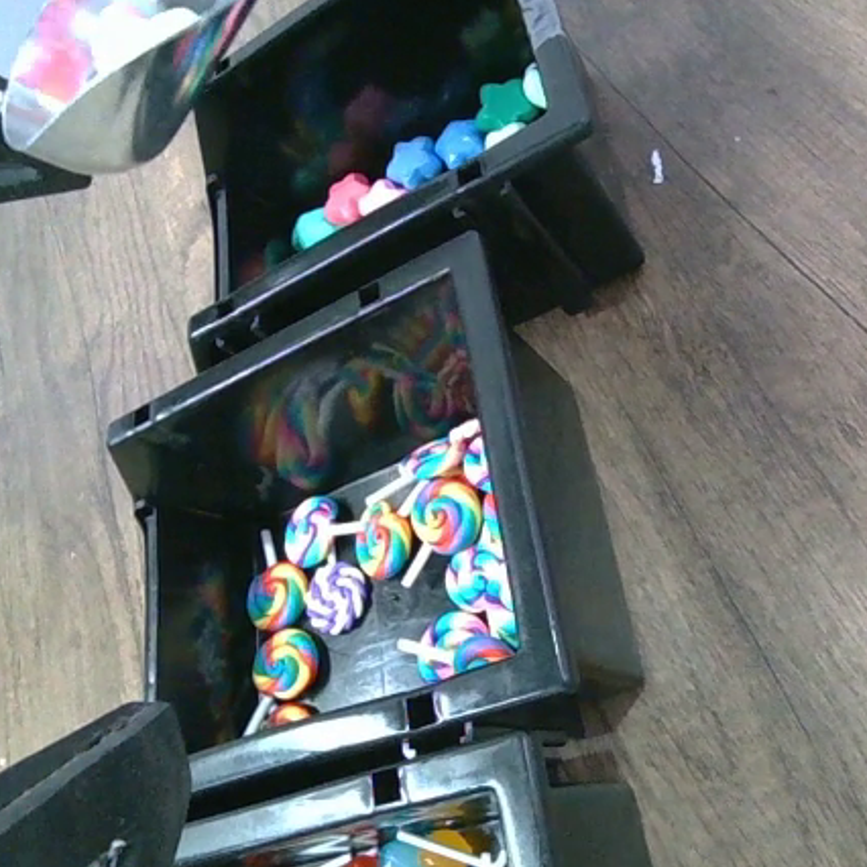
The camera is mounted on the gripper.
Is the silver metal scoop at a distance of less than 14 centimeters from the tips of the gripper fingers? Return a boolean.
False
